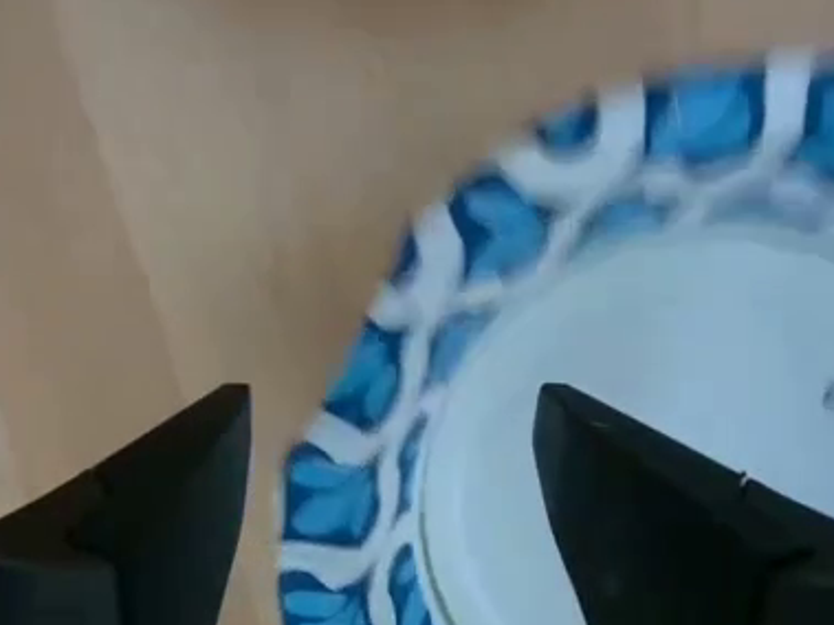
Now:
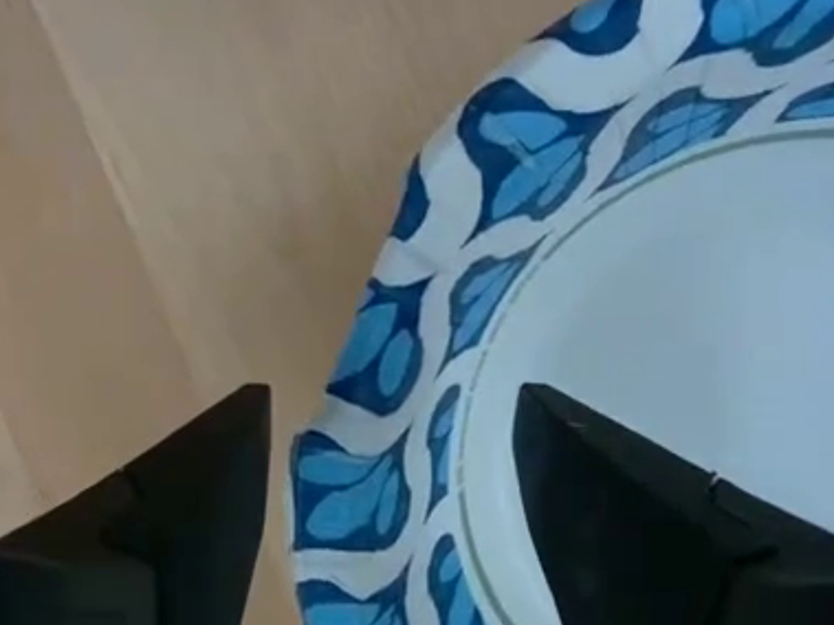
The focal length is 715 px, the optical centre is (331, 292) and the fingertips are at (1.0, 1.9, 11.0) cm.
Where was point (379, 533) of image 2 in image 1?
[353, 533]
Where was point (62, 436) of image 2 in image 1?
[54, 441]
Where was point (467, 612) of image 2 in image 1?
[419, 613]
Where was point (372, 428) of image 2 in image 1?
[356, 443]
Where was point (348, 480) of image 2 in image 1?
[331, 485]
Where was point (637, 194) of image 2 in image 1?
[590, 271]
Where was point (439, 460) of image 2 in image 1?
[406, 478]
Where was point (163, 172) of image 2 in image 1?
[169, 205]
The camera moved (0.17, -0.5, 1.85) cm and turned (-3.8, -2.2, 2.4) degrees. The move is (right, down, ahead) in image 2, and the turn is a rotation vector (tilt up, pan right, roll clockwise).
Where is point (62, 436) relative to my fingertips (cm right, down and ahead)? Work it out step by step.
Same point in image 1: (54, 441)
Lens distortion: small
Corrected for the turn = (54, 441) rotated by (3.8, 2.2, -2.4) degrees = (93, 401)
Parallax in y = 401 − 436 = -35 px
Pixels from centre = 401 − 292 = 109 px
Depth = (focal length × move down − pixels from centre × move ahead) ÷ parallax = (715 × (-0.5) − 109 × 1.85) ÷ (-35) = (-357.5 − 201.65) ÷ (-35) = -559.15 ÷ (-35) = 16.0 cm
Right of the camera = (x − centre x) × depth ÷ focal length = (62 − 331) × 16.0 ÷ 715 = -6.0 cm
Down from the camera = (y − centre y) × depth ÷ focal length = (436 − 292) × 16.0 ÷ 715 = 3.2 cm
Offset = (right, down, depth) − fingertips = (-6.0, 3.2, 16.0) − (1.0, 1.9, 11.0) = (-7.0, 1.3, 5.0) cm
Would the fingertips close on that exact spot? no
